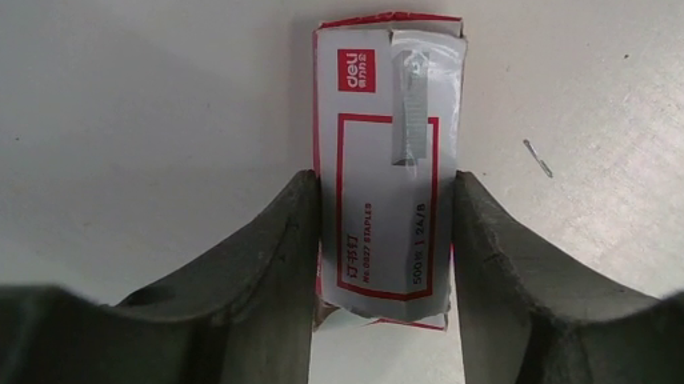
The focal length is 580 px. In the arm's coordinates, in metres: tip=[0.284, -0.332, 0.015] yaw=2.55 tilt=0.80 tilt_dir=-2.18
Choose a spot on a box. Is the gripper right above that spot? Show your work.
Box: at (388, 54)
Where the gripper would land: (387, 185)
Error right in the picture: about -0.001 m
Error up in the picture: about 0.033 m
Picture right, in the arm's axes = (cos(yaw), sin(yaw)) = (cos(2.55), sin(2.55)) = (-0.830, 0.558)
Picture up, in the arm's axes = (-sin(yaw), cos(yaw)) = (-0.558, -0.830)
Move = error right * picture right + error up * picture up = -0.001 * (-0.830, 0.558) + 0.033 * (-0.558, -0.830) = (-0.018, -0.028) m
New position = tip + move = (0.284, -0.332) + (-0.018, -0.028) = (0.266, -0.360) m
Length of the move = sqrt((-0.018)^2 + (-0.028)^2) = 0.033 m
Lined up (within 0.02 m)? 0.033 >= 0.02, so no
